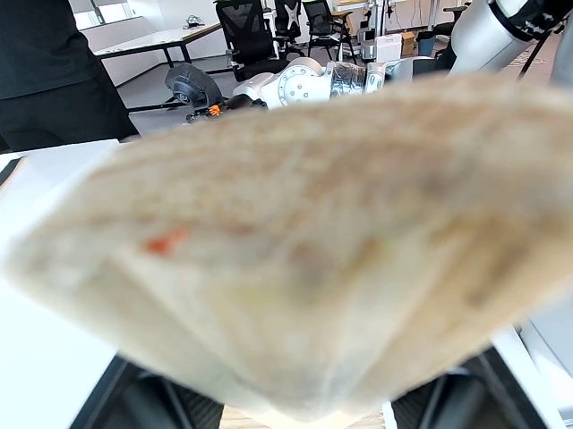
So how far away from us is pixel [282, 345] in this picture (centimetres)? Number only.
5.0
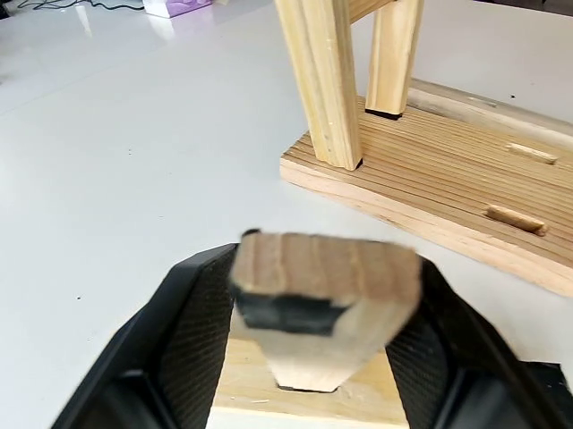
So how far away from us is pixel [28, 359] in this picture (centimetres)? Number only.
16.3
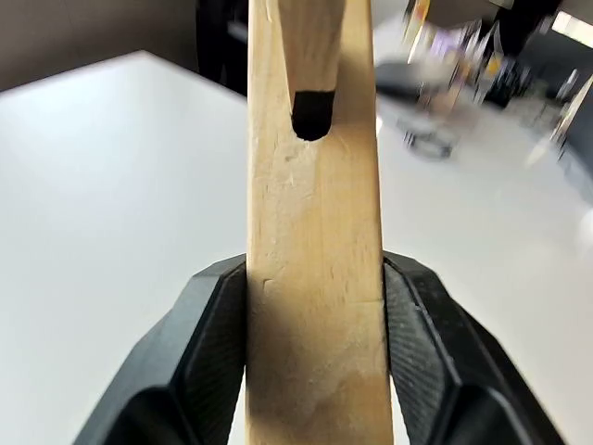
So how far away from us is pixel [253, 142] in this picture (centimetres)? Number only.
8.8
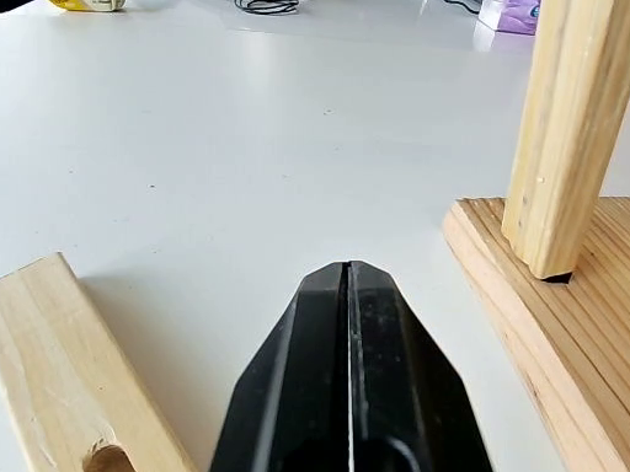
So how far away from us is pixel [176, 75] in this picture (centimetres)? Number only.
36.8
